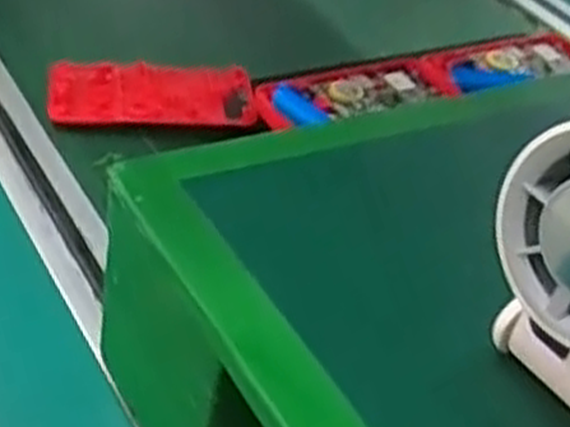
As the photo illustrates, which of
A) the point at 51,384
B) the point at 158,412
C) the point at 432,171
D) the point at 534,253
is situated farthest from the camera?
the point at 51,384

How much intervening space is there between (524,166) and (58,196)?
0.295 m

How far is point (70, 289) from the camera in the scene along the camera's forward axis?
45.5 cm

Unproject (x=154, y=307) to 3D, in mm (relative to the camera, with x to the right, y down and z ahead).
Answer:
(-49, 36, 364)

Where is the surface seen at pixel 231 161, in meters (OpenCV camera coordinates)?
(-0.021, -0.020, 0.379)

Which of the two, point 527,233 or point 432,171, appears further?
point 432,171

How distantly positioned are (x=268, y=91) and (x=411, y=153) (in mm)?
178

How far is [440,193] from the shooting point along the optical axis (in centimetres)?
42.4

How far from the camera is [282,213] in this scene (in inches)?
15.68

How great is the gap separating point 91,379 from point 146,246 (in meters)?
0.269

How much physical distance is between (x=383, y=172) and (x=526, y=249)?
5.27 inches

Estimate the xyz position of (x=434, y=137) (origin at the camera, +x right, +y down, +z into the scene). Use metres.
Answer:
(0.060, -0.031, 0.413)

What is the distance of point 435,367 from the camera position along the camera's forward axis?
1.486 feet

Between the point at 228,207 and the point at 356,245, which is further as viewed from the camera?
the point at 356,245

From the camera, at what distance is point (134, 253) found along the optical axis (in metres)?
0.363

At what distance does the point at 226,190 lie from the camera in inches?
14.85

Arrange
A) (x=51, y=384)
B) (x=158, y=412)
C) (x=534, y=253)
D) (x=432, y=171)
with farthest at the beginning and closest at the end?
1. (x=51, y=384)
2. (x=432, y=171)
3. (x=158, y=412)
4. (x=534, y=253)

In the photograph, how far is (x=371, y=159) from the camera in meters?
0.406

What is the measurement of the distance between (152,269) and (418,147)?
4.97 inches

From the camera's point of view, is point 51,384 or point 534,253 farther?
point 51,384

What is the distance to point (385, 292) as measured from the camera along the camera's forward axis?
0.434m

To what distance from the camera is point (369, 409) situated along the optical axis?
448 millimetres

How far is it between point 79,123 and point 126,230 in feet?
0.689
